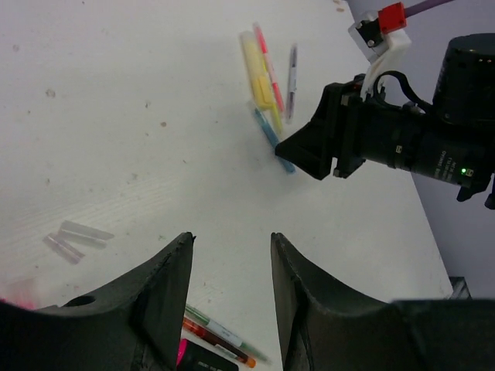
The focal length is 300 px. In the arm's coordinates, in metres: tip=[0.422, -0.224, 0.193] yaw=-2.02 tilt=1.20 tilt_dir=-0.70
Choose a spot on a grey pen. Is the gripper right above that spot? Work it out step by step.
Grey pen: pixel (291, 94)
Going straight down, the gripper lands at: (138, 255)
Offset right in the picture ~ 0.208 m
Offset up in the picture ~ 0.258 m
Picture right, in the arm's axes = (cos(yaw), sin(yaw)) = (cos(-2.02), sin(-2.02)) = (-0.434, -0.901)
Picture up, in the arm's axes = (-sin(yaw), cos(yaw)) = (0.901, -0.434)
Move = offset right * picture right + offset up * picture up = 0.208 * (-0.434, -0.901) + 0.258 * (0.901, -0.434) = (0.142, -0.299) m
New position = tip + move = (0.422, -0.224) + (0.142, -0.299) = (0.564, -0.523) m
Distance to move = sqrt(0.142**2 + (-0.299)**2) = 0.331 m
Lined up (within 0.02 m)? 0.331 >= 0.02, so no
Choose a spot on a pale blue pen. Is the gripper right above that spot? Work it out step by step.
Pale blue pen: pixel (261, 120)
Going straight down, the gripper lands at: (138, 255)
Offset right in the picture ~ 0.148 m
Offset up in the picture ~ 0.192 m
Picture right, in the arm's axes = (cos(yaw), sin(yaw)) = (cos(-2.02), sin(-2.02)) = (-0.434, -0.901)
Picture up, in the arm's axes = (-sin(yaw), cos(yaw)) = (0.901, -0.434)
Move = offset right * picture right + offset up * picture up = 0.148 * (-0.434, -0.901) + 0.192 * (0.901, -0.434) = (0.109, -0.217) m
New position = tip + move = (0.422, -0.224) + (0.109, -0.217) = (0.531, -0.441) m
Distance to move = sqrt(0.109**2 + (-0.217)**2) = 0.243 m
Lined up (within 0.02 m)? 0.243 >= 0.02, so no
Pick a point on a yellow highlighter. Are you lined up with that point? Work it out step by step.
Yellow highlighter: pixel (260, 84)
Going straight down, the gripper lands at: (138, 255)
Offset right in the picture ~ 0.140 m
Offset up in the picture ~ 0.244 m
Picture right, in the arm's axes = (cos(yaw), sin(yaw)) = (cos(-2.02), sin(-2.02)) = (-0.434, -0.901)
Picture up, in the arm's axes = (-sin(yaw), cos(yaw)) = (0.901, -0.434)
Move = offset right * picture right + offset up * picture up = 0.140 * (-0.434, -0.901) + 0.244 * (0.901, -0.434) = (0.159, -0.232) m
New position = tip + move = (0.422, -0.224) + (0.159, -0.232) = (0.581, -0.456) m
Distance to move = sqrt(0.159**2 + (-0.232)**2) = 0.281 m
Lined up (within 0.02 m)? 0.281 >= 0.02, so no
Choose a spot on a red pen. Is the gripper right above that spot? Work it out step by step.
Red pen: pixel (257, 27)
Going straight down, the gripper lands at: (138, 255)
Offset right in the picture ~ 0.141 m
Offset up in the picture ~ 0.352 m
Picture right, in the arm's axes = (cos(yaw), sin(yaw)) = (cos(-2.02), sin(-2.02)) = (-0.434, -0.901)
Picture up, in the arm's axes = (-sin(yaw), cos(yaw)) = (0.901, -0.434)
Move = offset right * picture right + offset up * picture up = 0.141 * (-0.434, -0.901) + 0.352 * (0.901, -0.434) = (0.256, -0.280) m
New position = tip + move = (0.422, -0.224) + (0.256, -0.280) = (0.678, -0.504) m
Distance to move = sqrt(0.256**2 + (-0.280)**2) = 0.379 m
Lined up (within 0.02 m)? 0.379 >= 0.02, so no
